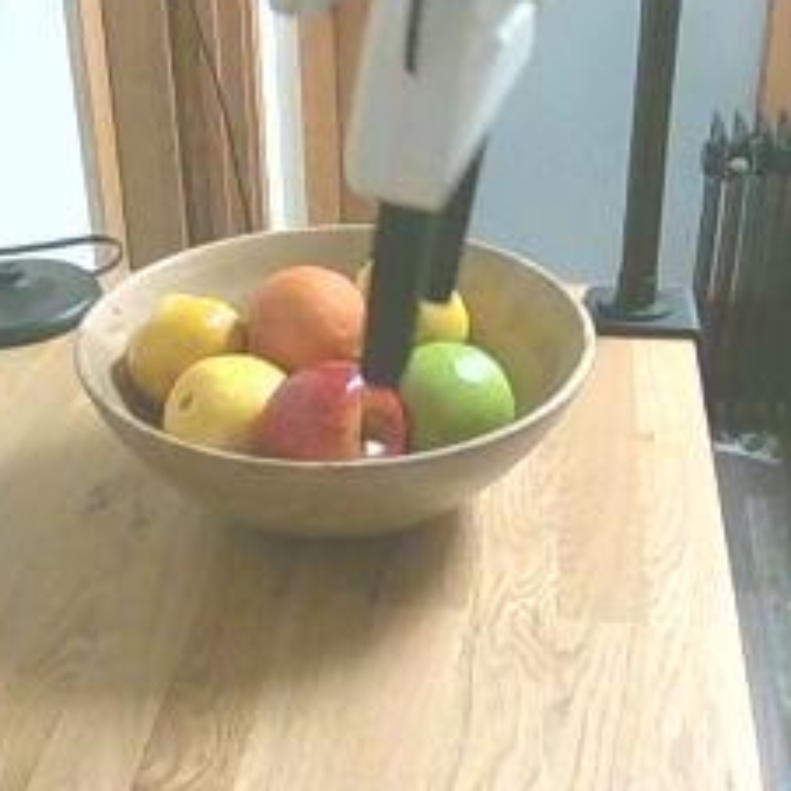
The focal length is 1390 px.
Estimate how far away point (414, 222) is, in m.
0.52
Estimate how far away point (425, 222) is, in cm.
52.2
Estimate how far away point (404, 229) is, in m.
0.53
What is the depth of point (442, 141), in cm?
46.6
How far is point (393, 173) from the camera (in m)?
0.47
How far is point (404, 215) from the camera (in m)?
0.52
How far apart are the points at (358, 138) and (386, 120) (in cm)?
1.2
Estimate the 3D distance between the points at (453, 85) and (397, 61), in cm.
2.0
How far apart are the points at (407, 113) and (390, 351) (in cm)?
12.5
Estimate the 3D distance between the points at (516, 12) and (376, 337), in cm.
14.3
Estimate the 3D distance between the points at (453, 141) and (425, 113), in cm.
1.9
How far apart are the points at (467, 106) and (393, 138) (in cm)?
3.8
